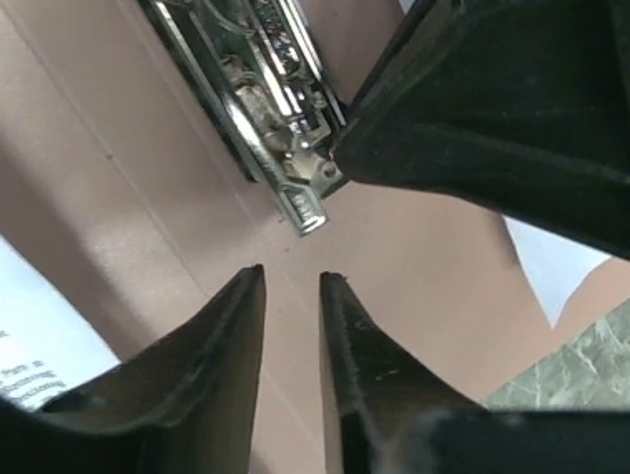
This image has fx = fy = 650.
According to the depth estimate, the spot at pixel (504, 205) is 14.0 cm from the camera.
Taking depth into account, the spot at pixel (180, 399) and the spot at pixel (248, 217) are 9.9 cm apart.
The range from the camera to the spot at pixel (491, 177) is 13.8 cm.
